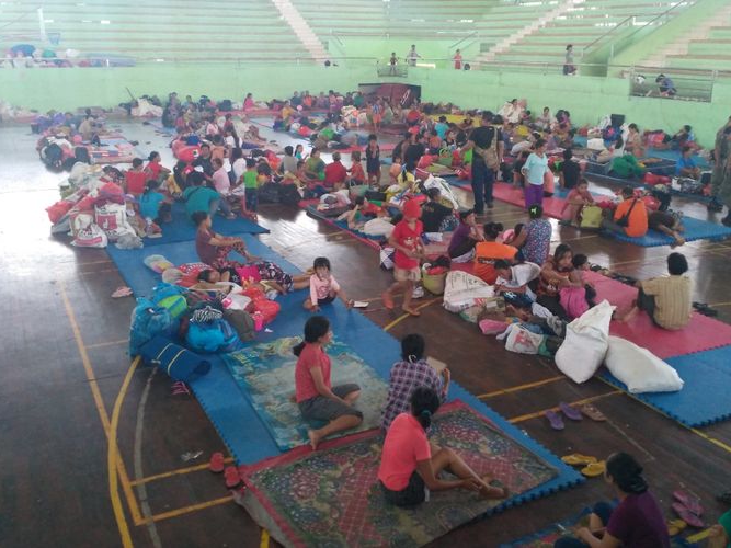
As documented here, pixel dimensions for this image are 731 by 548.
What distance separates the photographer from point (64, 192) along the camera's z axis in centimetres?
1313

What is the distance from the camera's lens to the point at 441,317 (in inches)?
327

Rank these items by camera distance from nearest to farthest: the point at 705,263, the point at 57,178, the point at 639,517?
the point at 639,517
the point at 705,263
the point at 57,178

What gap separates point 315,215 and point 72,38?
73.7 ft

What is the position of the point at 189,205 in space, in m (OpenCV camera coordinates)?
(-2.98, -1.16, 11.55)

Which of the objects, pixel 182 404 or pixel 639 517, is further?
pixel 182 404

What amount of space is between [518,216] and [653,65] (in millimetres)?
13570

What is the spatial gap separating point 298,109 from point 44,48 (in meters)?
11.1

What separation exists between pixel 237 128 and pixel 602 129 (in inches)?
437

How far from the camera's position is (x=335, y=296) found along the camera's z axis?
8.64 m

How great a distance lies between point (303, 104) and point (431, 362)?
2284 centimetres

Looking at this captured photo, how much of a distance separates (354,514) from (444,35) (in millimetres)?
33188

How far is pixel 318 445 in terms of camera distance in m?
5.61

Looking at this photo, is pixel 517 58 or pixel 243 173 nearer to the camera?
pixel 243 173

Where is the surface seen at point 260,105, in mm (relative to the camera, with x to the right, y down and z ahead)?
(-4481, -7167, 29072)

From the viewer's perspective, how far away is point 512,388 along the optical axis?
21.8ft

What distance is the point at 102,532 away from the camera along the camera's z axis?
4747 mm

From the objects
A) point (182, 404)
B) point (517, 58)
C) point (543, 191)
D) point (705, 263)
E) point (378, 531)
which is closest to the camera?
point (378, 531)

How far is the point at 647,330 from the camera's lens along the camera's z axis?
7.82 meters

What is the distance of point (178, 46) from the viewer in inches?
1223

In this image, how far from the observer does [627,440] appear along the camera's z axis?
581cm

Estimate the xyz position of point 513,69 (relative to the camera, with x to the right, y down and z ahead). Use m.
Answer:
(5.97, -8.25, 27.45)
